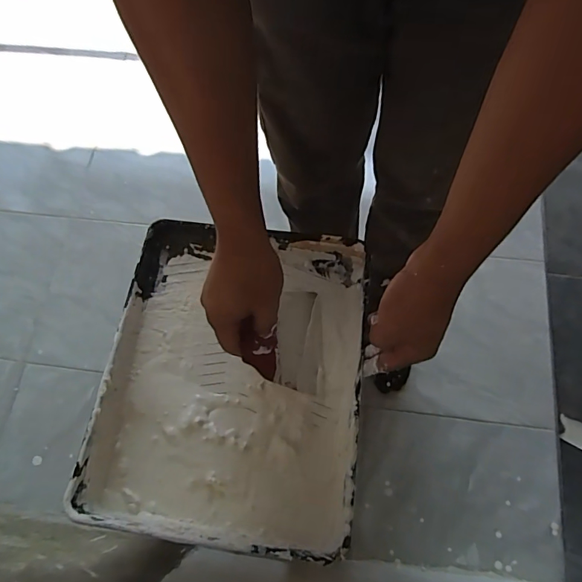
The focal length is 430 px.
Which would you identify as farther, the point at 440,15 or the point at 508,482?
the point at 508,482

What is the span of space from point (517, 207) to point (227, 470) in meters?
0.36

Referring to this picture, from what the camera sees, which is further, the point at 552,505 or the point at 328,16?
the point at 552,505

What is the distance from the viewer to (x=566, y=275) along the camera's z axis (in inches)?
43.18

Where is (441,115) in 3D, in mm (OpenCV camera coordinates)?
(174, -202, 539)

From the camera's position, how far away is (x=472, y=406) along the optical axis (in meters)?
0.93

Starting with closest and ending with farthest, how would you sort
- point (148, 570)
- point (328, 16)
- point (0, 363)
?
point (328, 16)
point (148, 570)
point (0, 363)

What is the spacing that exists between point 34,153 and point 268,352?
1.13 metres

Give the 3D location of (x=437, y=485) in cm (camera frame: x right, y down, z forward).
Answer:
(30.0, 40.1, 87.0)

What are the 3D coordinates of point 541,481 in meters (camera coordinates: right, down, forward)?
(0.504, 0.385, 0.864)

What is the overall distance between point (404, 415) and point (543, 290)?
42.9 centimetres

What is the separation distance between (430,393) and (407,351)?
0.59 meters

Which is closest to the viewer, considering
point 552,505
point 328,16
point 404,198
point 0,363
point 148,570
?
point 328,16

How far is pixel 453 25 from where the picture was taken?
0.47 m

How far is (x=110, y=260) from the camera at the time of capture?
1069 mm

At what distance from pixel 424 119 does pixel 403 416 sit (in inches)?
24.01

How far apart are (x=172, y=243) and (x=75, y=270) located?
638 mm

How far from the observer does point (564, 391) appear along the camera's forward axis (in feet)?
3.26

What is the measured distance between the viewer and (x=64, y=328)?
3.284 ft

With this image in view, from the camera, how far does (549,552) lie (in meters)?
0.81

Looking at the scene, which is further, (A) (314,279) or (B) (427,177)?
(B) (427,177)

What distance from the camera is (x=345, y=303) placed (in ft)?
1.73

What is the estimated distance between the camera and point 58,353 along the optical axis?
38.44 inches
